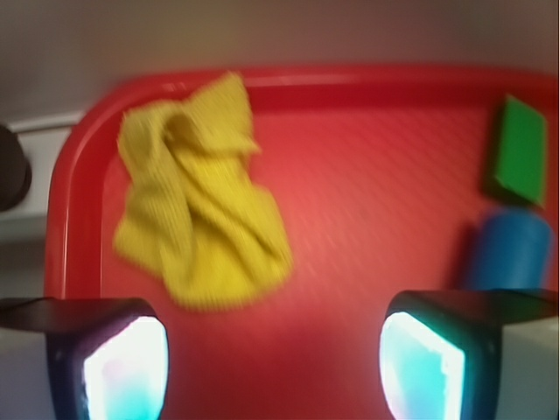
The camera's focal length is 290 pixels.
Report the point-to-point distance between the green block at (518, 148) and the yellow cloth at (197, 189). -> 17.2 centimetres
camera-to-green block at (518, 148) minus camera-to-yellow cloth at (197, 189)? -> 3.9 centimetres
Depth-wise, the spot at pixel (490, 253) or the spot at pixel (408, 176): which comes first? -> The spot at pixel (490, 253)
